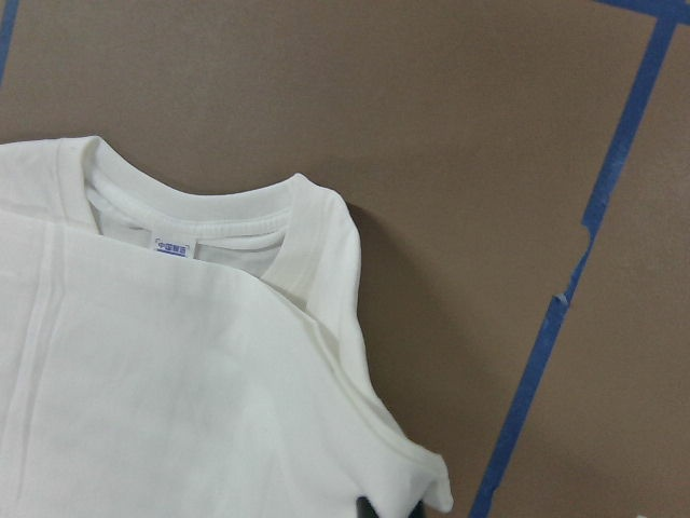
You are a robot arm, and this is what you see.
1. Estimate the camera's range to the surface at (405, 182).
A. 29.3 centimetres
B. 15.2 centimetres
A
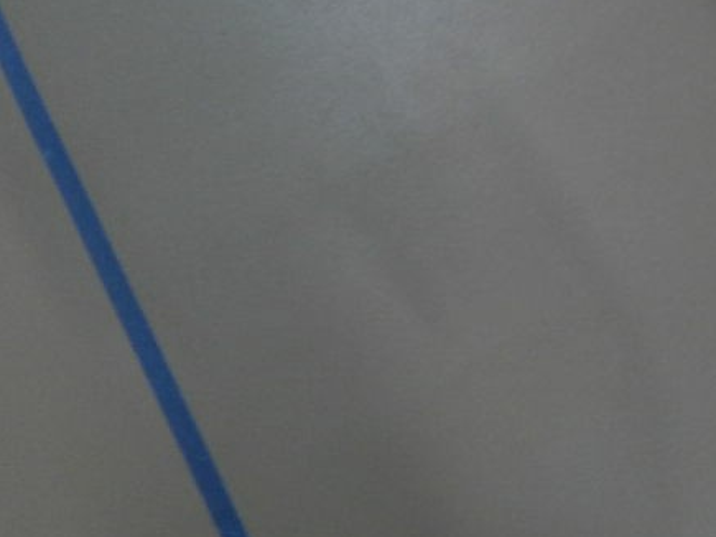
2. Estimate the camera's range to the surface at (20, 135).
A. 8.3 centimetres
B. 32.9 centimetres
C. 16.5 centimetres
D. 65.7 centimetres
B
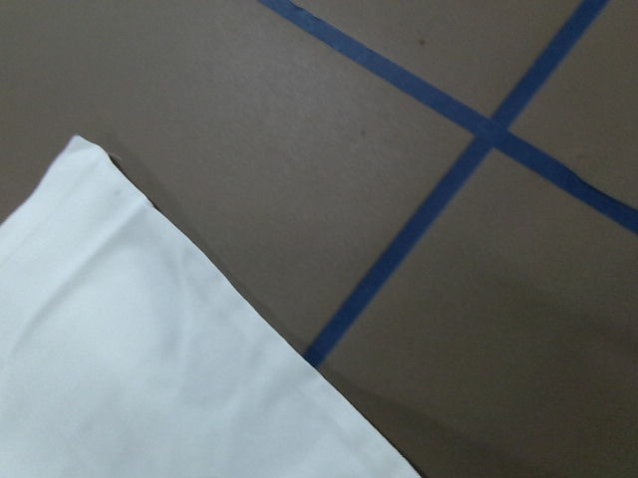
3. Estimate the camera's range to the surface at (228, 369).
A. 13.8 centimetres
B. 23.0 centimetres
B
